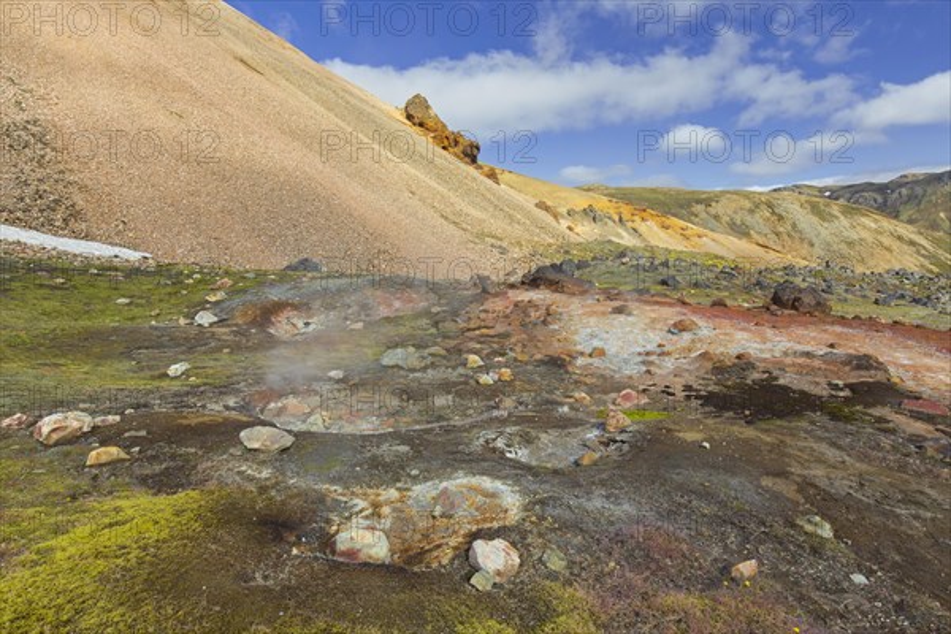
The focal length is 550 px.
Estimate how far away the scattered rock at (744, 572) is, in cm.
495.1
